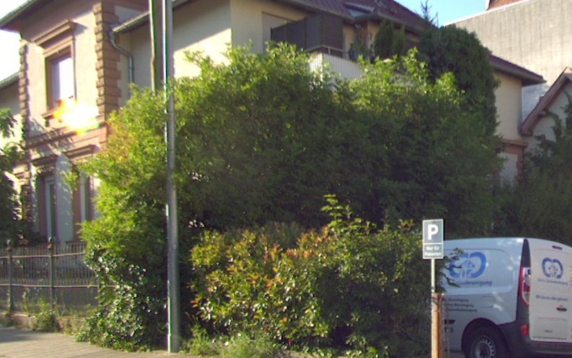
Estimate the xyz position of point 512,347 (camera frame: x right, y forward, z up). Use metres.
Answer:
(2.84, 8.24, -2.04)

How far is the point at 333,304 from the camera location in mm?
7997

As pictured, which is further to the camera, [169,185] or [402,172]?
[402,172]

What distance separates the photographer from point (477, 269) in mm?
8689

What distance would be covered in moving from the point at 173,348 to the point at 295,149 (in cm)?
345

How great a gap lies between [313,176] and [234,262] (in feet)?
9.74

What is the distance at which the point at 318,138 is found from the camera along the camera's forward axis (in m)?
11.6

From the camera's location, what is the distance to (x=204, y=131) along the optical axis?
10800 millimetres

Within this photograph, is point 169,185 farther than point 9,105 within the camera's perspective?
No

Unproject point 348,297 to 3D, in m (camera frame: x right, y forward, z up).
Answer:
(0.75, 8.22, -1.38)

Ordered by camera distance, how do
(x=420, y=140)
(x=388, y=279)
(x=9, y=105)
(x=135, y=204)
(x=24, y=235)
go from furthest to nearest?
(x=9, y=105) → (x=24, y=235) → (x=420, y=140) → (x=135, y=204) → (x=388, y=279)

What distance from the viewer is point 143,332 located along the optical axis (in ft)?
35.5

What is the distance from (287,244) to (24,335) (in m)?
7.29

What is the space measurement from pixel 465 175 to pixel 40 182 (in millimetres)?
15151

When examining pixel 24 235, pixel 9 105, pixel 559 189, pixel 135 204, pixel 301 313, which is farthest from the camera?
pixel 9 105

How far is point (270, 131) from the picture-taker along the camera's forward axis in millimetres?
11714

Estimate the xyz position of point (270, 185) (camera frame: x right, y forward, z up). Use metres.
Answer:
(-0.21, 10.87, -0.10)

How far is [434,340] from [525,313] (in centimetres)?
117

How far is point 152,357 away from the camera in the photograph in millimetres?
10215

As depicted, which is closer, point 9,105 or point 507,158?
point 507,158

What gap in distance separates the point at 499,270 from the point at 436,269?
4.20ft

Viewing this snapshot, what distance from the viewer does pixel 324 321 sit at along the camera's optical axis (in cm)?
795

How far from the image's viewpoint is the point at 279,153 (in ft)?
36.4
